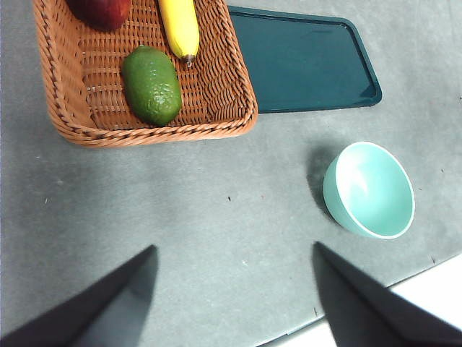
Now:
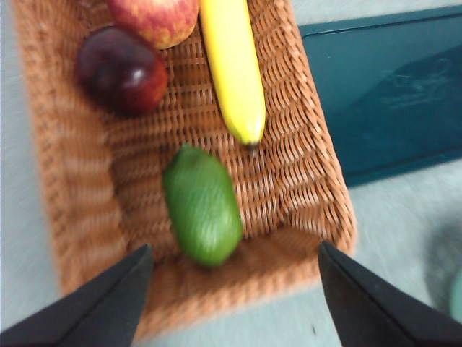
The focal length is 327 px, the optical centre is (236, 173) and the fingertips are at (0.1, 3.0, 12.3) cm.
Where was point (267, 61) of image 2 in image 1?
[201, 13]
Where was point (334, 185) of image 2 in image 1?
[244, 82]
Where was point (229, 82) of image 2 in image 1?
[174, 15]
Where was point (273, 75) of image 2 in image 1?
[205, 20]
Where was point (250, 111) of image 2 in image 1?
[189, 35]
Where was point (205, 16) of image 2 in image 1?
out of view
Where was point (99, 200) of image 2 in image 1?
[74, 73]
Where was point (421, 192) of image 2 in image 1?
[304, 124]
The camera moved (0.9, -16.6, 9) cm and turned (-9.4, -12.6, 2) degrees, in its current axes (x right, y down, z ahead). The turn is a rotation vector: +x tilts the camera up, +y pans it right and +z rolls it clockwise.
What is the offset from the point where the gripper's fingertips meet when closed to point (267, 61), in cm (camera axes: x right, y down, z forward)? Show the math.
Same point in image 1: (201, 13)
Lens distortion: small
With the camera's turn undone = (201, 13) rotated by (9.4, 12.6, -2) degrees = (266, -60)
Disparity in y = -60 - 61 = -121 px
Pixels from centre = -60 - 173 = -233 px
Depth = (focal length · move down - pixels from centre · move ahead) / disparity = (327 · (-16.6) - (-233) · 9) / (-121) = (-5428.2 - (-2097)) / (-121) = -3331.2 / (-121) = 27.5 cm
Right of the camera = (x - centre x) · depth / focal length = (267 - 236) · 27.5 / 327 = 2.6 cm
Down from the camera = (y - centre y) · depth / focal length = (61 - 173) · 27.5 / 327 = -9.4 cm
Offset = (right, down, depth) - fingertips = (2.6, -9.4, 27.5) - (0.1, 3.0, 12.3) = (2.5, -12.4, 15.2) cm
Would closing now pinch that exact spot? no
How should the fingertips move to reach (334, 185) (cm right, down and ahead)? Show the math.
Same point in image 1: (244, 82)
Lens distortion: small
With the camera's turn undone = (244, 82) rotated by (9.4, 12.6, -2) degrees = (316, 15)
Disparity in y = 15 - 185 = -170 px
Pixels from centre = 15 - 173 = -158 px
Depth = (focal length · move down - pixels from centre · move ahead) / disparity = (327 · (-16.6) - (-158) · 9) / (-170) = (-5428.2 - (-1422)) / (-170) = -4006.2 / (-170) = 23.6 cm
Right of the camera = (x - centre x) · depth / focal length = (334 - 236) · 23.6 / 327 = 7.1 cm
Down from the camera = (y - centre y) · depth / focal length = (185 - 173) · 23.6 / 327 = 0.9 cm
Offset = (right, down, depth) - fingertips = (7.1, 0.9, 23.6) - (0.1, 3.0, 12.3) = (7.0, -2.1, 11.3) cm
Would closing now pinch that exact spot? no
